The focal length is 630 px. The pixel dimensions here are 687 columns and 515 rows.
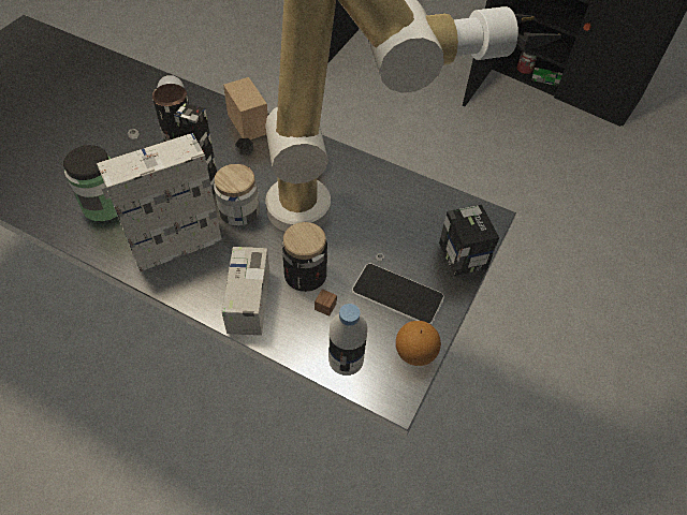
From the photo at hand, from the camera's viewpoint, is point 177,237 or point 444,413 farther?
point 444,413

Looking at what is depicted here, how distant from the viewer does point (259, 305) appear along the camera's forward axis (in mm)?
1016

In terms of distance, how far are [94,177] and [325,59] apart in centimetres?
46.9

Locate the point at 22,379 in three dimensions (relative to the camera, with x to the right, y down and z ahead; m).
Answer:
(-0.986, 0.374, 1.945)

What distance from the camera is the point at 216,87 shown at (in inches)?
109.48

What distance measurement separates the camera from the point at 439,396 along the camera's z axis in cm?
195.6

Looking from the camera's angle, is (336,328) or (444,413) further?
(444,413)

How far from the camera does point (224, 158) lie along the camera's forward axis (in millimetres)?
1305

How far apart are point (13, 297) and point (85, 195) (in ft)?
3.93

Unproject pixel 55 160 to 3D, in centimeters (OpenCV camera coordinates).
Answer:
(-58.5, -19.7, 128.6)

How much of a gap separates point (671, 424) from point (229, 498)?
133.4 centimetres

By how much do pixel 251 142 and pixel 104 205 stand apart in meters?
0.32

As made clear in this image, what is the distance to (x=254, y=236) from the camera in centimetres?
118.8

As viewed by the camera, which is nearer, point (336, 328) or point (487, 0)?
point (336, 328)

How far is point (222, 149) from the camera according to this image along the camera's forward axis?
1.32 meters

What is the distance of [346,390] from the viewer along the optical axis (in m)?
1.01

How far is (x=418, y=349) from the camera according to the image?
992 mm
